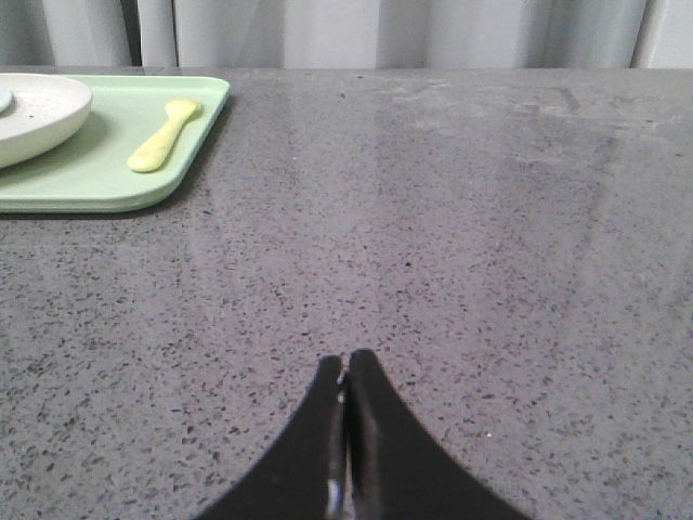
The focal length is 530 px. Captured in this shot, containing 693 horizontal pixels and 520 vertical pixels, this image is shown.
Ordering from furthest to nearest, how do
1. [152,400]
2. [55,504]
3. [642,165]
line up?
[642,165], [152,400], [55,504]

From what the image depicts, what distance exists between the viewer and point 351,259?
272mm

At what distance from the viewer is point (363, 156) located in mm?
392

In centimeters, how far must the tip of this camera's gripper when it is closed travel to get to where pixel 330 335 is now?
10.5

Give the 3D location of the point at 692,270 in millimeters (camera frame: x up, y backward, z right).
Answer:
(-11, -266, 173)

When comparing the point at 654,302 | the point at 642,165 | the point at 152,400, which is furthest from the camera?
the point at 642,165

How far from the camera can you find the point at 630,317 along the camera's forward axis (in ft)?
0.766

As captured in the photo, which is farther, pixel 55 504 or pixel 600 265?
pixel 600 265

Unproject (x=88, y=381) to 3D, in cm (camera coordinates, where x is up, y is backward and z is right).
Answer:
(-5.0, -19.8, -9.4)

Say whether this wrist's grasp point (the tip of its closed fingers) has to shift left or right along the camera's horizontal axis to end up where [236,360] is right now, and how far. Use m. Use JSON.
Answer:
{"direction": "left", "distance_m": 0.045}

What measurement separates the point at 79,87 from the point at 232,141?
0.460 feet

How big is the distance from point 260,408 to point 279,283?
0.250 feet

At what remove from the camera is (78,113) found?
376mm

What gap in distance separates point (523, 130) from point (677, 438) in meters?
0.309

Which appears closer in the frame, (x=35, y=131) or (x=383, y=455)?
(x=383, y=455)

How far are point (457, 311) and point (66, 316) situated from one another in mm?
169

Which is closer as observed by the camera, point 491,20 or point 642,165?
point 642,165

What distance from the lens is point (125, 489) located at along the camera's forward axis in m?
0.161

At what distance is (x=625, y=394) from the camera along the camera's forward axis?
19.5 cm

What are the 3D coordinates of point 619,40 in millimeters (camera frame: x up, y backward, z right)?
(235, -612, 315)

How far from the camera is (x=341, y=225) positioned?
0.302 meters

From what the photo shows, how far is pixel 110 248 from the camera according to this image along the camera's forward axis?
0.279m

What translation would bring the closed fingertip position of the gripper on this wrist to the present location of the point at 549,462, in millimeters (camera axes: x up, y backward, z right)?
(-36, -54, 63)

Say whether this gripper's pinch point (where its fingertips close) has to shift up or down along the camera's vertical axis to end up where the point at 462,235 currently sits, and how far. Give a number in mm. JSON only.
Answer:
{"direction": "up", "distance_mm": 38}

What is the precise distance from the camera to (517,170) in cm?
37.0

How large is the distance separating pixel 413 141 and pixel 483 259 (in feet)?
0.565

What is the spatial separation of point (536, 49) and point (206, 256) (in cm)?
51.5
